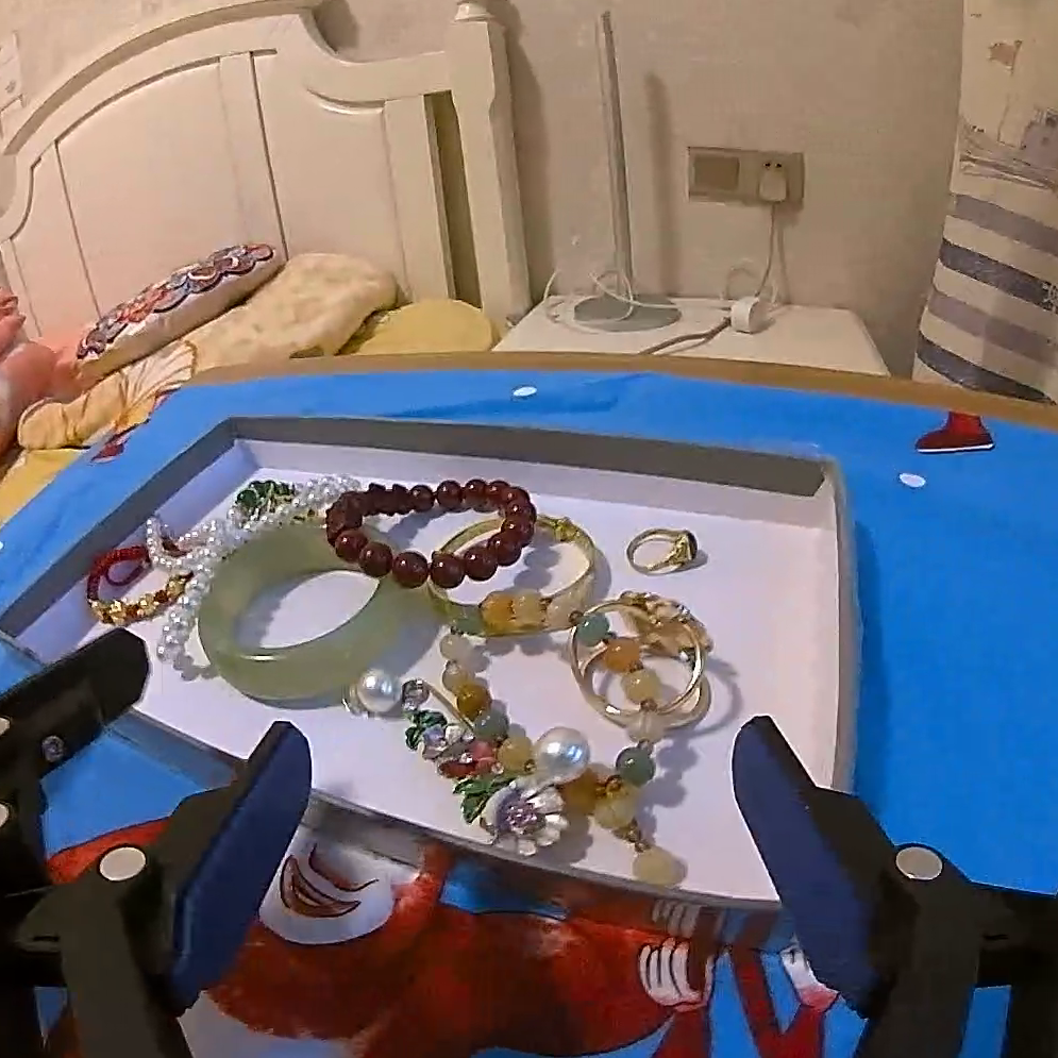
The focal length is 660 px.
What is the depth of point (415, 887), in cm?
14.9
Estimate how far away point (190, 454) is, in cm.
29.4
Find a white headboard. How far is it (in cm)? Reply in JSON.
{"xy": [215, 127], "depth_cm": 91.2}
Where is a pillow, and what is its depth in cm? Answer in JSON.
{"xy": [203, 289], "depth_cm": 82.2}
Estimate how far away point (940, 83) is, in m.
0.606
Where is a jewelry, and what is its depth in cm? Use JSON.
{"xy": [682, 544], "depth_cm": 22.7}
